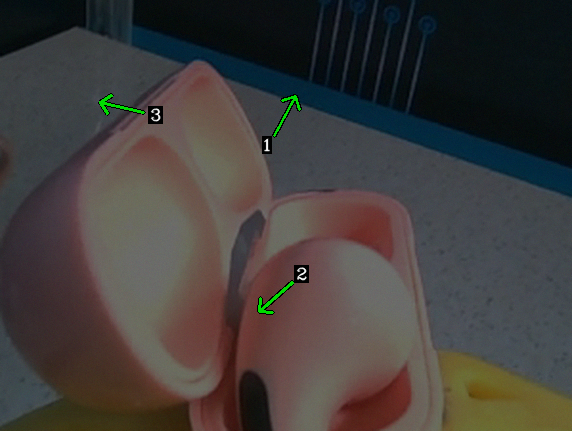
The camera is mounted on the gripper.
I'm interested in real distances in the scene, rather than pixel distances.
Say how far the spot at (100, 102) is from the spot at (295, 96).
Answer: Approx. 20.0 cm
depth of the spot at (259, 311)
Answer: Approx. 6.2 cm
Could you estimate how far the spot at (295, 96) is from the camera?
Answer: Approx. 76.5 cm
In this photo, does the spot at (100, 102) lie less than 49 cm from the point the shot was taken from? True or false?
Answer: False
